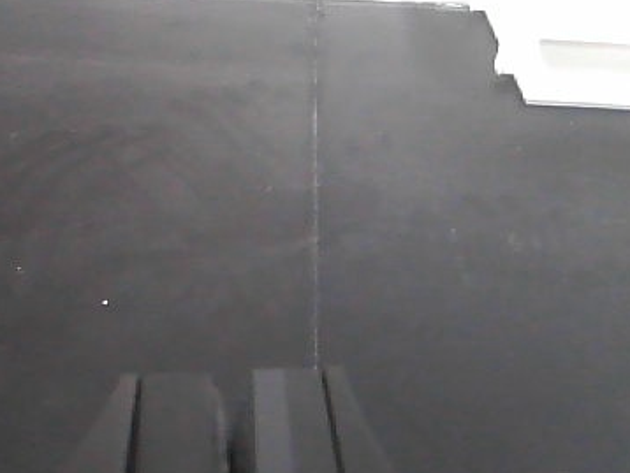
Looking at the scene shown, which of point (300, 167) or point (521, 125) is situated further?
point (521, 125)

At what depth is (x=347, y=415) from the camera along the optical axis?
0.102 m

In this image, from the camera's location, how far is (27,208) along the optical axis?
0.433m

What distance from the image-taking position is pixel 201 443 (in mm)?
96

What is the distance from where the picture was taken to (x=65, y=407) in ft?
1.057

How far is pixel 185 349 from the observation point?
1.166 feet

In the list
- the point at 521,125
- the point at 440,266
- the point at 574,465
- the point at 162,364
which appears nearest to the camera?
the point at 574,465

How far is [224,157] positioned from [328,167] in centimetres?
5.9

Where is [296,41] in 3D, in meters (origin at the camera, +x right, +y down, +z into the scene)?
(-0.014, -0.147, 0.654)

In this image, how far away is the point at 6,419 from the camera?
314 mm

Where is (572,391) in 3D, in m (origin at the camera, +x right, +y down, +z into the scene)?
(0.100, 0.060, 0.357)

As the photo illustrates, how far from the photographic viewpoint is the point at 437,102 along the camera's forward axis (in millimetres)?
577

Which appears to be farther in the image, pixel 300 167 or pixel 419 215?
pixel 300 167

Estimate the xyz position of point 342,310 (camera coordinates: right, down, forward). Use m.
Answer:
(0.012, 0.032, 0.386)

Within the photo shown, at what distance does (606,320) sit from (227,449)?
33.0 centimetres

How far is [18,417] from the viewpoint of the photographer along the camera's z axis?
1.035ft

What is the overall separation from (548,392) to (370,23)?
1.350 ft

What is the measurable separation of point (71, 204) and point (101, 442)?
36.2cm

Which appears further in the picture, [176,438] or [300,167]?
[300,167]

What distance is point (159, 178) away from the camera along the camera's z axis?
470 mm

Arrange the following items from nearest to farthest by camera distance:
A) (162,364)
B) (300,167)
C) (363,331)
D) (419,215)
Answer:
(162,364) < (363,331) < (419,215) < (300,167)

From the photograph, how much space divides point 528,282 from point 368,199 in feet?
0.312
